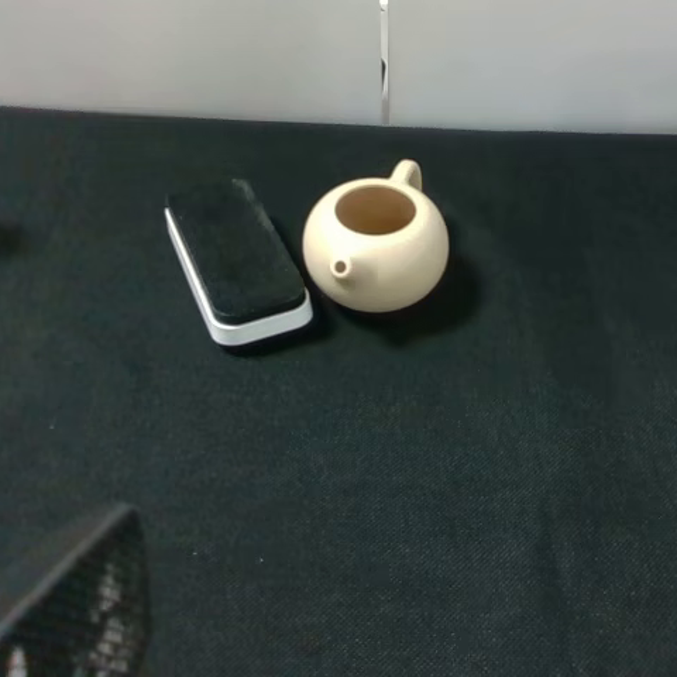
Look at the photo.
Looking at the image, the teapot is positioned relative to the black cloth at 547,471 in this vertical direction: up.
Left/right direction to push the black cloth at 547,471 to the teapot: left.
